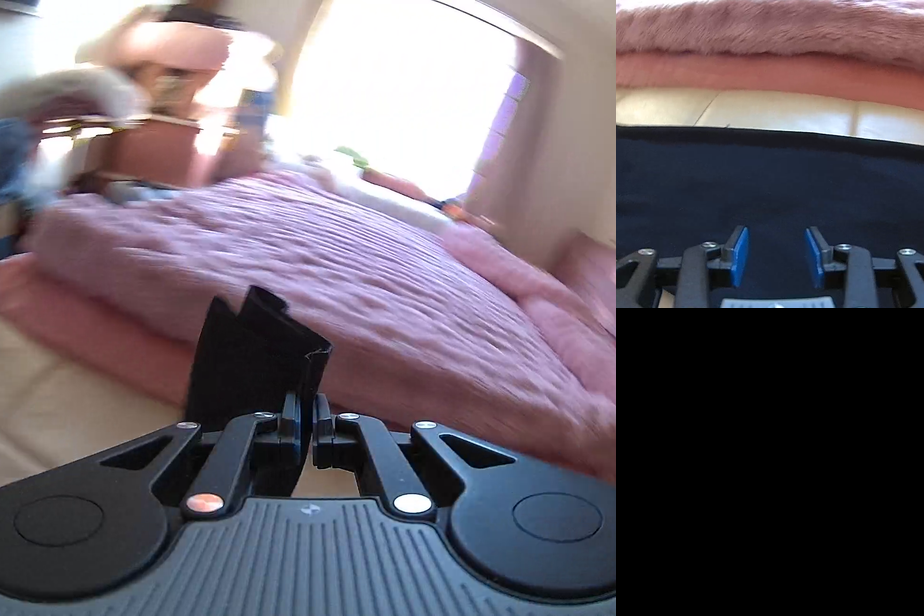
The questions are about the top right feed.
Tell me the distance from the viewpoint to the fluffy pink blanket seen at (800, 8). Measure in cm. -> 40.9 cm.
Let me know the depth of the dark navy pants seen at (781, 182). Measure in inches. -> 10.9 in.
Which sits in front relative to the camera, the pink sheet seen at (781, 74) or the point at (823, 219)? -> The point at (823, 219).
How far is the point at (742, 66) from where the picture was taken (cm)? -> 45.2 cm.
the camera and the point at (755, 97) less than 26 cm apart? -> No.
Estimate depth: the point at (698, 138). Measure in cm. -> 33.0 cm.
